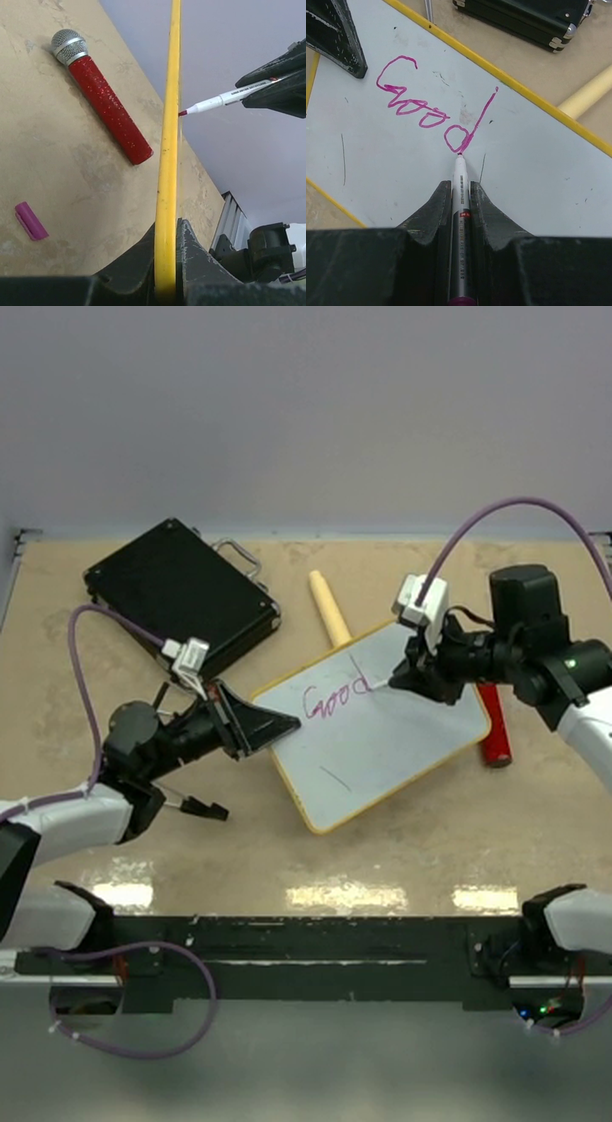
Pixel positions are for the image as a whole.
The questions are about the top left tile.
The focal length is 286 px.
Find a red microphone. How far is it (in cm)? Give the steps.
Position in the image: (109, 110)
Edge pixels: (58, 32), (148, 158)
Apparent size = sqrt((148 - 58)^2 + (158 - 32)^2) = 155 px
Actual size: about 22.6 cm
Distance from the camera = focal length * actual size / apparent size = 286 * 22.6 / 155 = 41.7 cm
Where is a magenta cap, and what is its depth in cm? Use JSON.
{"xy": [31, 221], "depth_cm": 27.8}
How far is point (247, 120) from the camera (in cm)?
71.5
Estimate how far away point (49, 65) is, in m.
0.416
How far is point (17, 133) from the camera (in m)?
0.319
